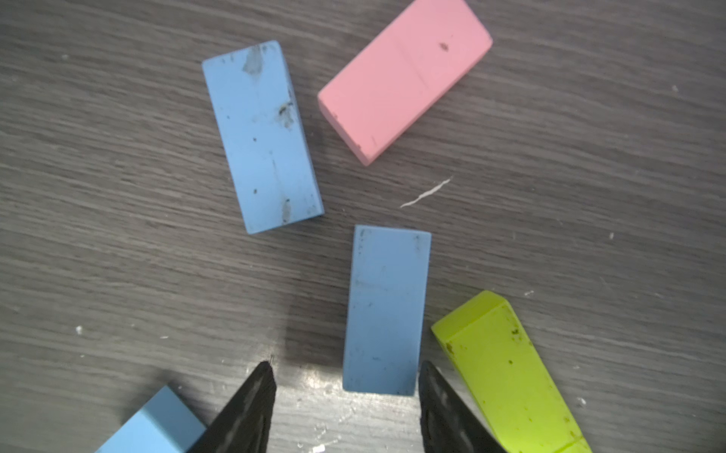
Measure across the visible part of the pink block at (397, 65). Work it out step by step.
True span ≈ 2.9 cm
Edges: (373, 39), (433, 103)
Apparent span = √((433 − 373)² + (103 − 39)²) = 88 px
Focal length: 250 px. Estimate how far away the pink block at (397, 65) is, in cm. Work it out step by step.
Distance = focal length × true span / apparent span = 250 × 2.9 / 88 = 8.2 cm
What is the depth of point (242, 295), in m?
0.112
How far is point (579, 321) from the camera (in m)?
0.111
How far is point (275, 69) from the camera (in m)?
0.088
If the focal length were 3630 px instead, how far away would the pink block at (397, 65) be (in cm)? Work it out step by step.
Distance = focal length × true span / apparent span = 3630 × 2.9 / 88 = 119.6 cm
